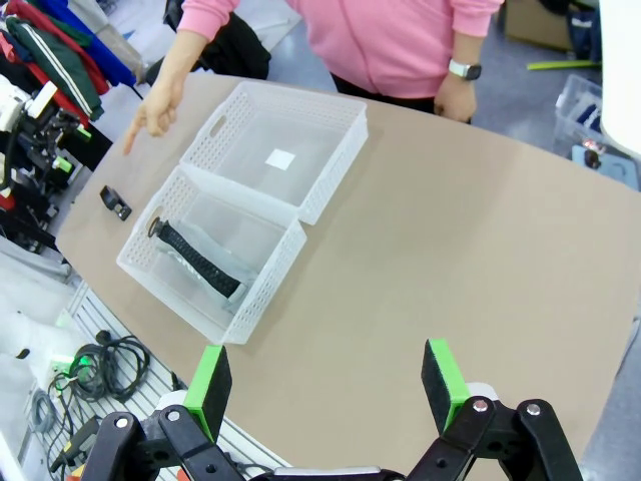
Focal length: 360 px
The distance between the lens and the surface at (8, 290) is 134.1cm.
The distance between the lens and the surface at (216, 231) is 63.3cm.
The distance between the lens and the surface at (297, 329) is 51.7cm.
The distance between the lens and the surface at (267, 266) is 48.8cm.
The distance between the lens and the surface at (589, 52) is 145.4cm.
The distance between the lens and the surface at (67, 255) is 76.0cm.
